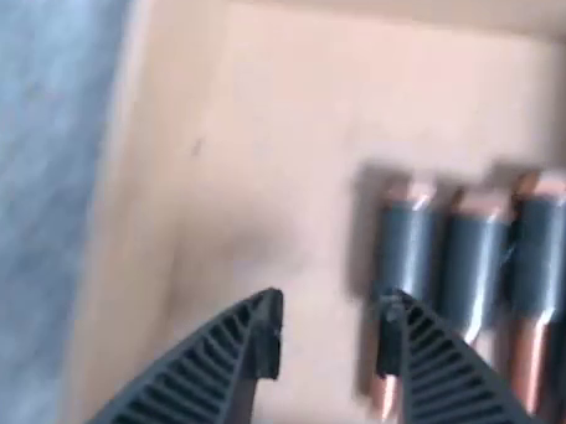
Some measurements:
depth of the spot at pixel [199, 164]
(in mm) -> I'd say 187 mm.
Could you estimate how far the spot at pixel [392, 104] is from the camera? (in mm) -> About 179 mm from the camera.
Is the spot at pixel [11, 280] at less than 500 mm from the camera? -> Yes
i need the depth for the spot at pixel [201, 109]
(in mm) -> I'd estimate 184 mm.
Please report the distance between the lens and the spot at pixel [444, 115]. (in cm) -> 17.6 cm or so.
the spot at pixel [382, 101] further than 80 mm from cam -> Yes
